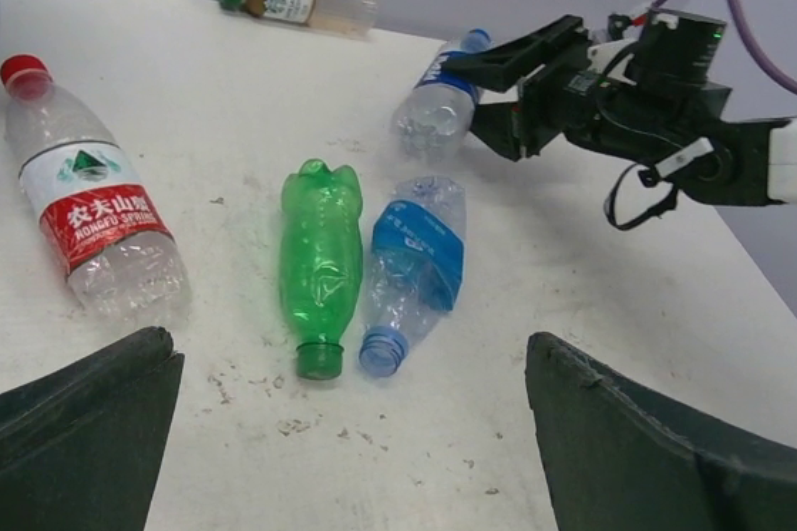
To widen the gap between the red-labelled bottle at <107, 232> and the green bottle at <320, 192> by moving only the red-labelled bottle at <107, 232>, should it be shoved left or right in the image?
1. right
2. left
2
Passing an item from the spot of the blue cap at <383, 349> to the spot of the red-labelled bottle at <107, 232>, which image direction does it move: right or left?
1. right
2. left
2
If I draw an arrow from the red cap at <23, 61> to the gripper, does it point right or left?
1. left
2. right
2
Starting above the green bottle at <320, 192>, does the gripper need to move right in the image to reach the red cap at <23, 61>?
1. yes
2. no
2
